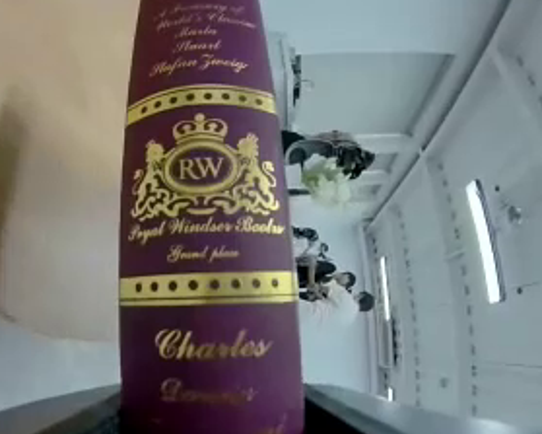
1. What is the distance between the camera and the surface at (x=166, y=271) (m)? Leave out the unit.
0.07
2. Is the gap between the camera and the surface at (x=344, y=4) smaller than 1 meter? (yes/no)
no
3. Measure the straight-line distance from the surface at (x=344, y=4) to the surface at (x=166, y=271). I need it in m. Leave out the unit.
2.72
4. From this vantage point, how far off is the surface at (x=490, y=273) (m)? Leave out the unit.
2.44
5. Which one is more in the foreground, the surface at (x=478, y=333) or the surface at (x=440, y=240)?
surface at (x=478, y=333)
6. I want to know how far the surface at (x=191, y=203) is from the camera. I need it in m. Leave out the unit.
0.08
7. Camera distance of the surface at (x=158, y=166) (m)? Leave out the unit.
0.08
